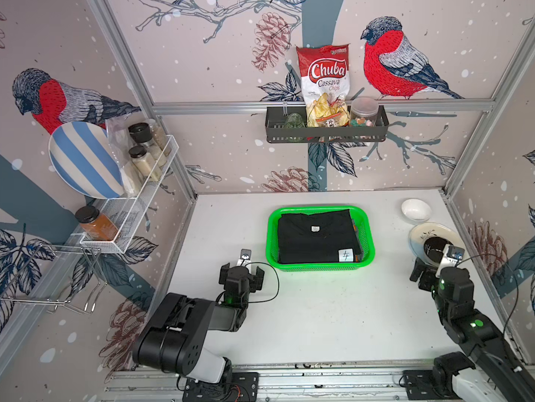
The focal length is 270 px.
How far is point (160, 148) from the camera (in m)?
0.864
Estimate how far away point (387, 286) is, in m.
0.949
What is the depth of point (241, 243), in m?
1.078
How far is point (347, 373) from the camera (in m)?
0.777
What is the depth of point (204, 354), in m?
0.560
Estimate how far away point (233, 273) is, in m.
0.738
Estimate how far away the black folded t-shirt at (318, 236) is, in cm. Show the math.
Opposite edges: (277, 236), (359, 236)
True size ≈ 31.0 cm
Size in pixels = 359 - 277 = 82 px
Depth = focal length · true size / size in pixels = 270 · 31.0 / 82 = 102.1 cm
